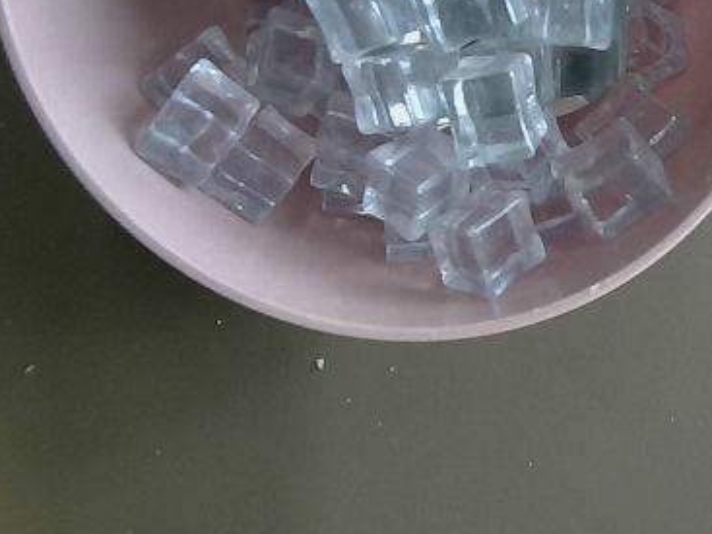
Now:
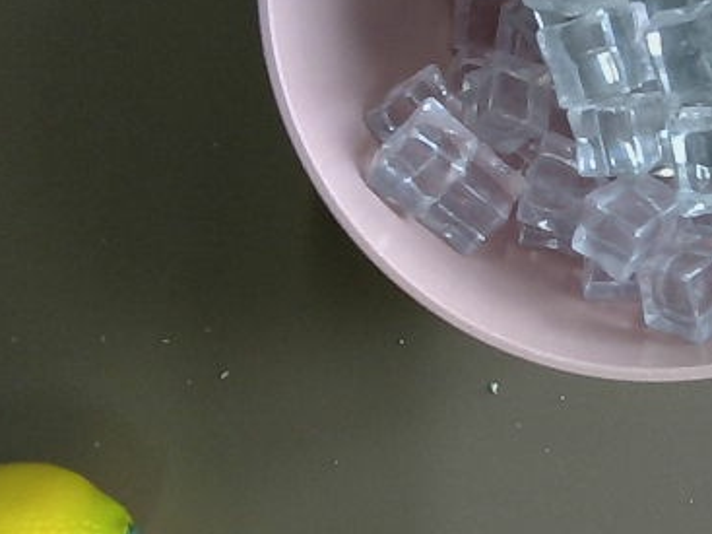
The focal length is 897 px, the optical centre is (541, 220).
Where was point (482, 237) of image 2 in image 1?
[273, 205]
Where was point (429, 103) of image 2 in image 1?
[199, 65]
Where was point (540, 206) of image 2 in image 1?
[333, 169]
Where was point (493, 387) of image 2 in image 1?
[319, 363]
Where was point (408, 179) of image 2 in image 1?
[184, 147]
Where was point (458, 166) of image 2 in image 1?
[235, 130]
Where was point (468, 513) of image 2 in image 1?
[302, 495]
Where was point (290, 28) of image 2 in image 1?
out of view
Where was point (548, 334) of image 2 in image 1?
[335, 300]
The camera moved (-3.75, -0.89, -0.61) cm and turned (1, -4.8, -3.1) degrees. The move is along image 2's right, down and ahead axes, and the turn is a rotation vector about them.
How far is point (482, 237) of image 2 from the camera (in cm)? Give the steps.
Same point in image 1: (273, 205)
Lens distortion: small
Corrected for the turn = (273, 205) rotated by (-1, 4.8, 3.1) degrees = (354, 209)
Disparity in x = 354 - 482 = -128 px
Pixels from centre = 354 - 541 = -187 px
Depth = (focal length × move right - pixels from centre × move ahead) / disparity = (897 × (-3.75) - (-187) × (-0.61)) / (-128) = (-3363.75 - 114.07) / (-128) = -3477.82 / (-128) = 27.2 cm
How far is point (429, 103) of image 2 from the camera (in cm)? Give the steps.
Same point in image 1: (199, 65)
Lens distortion: small
Corrected for the turn = (199, 65) rotated by (-1, 4.8, 3.1) degrees = (292, 69)
Disparity in x = 292 - 429 = -137 px
Pixels from centre = 292 - 541 = -249 px
Depth = (focal length × move right - pixels from centre × move ahead) / disparity = (897 × (-3.75) - (-249) × (-0.61)) / (-137) = (-3363.75 - 151.89) / (-137) = -3515.64 / (-137) = 25.7 cm
